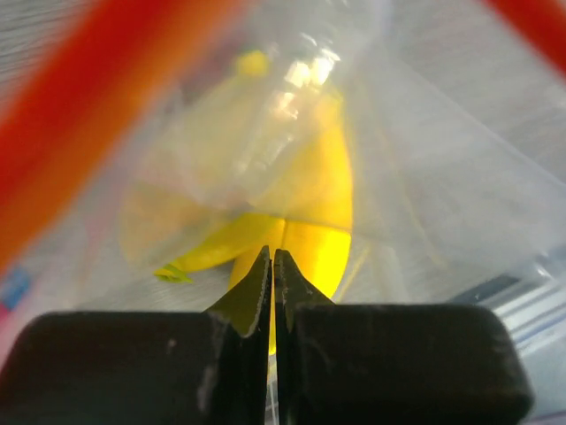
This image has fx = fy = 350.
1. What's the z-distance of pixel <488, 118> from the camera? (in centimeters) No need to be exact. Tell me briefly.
The camera is separated from pixel <488, 118> by 28 centimeters.
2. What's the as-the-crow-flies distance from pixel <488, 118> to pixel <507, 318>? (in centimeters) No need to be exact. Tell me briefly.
Measured in 3D, the distance from pixel <488, 118> to pixel <507, 318> is 23 centimeters.
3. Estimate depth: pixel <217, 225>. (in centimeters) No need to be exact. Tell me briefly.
Pixel <217, 225> has a depth from the camera of 23 centimeters.
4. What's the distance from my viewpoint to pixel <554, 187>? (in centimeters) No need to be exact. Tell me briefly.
From the lens, pixel <554, 187> is about 33 centimeters away.
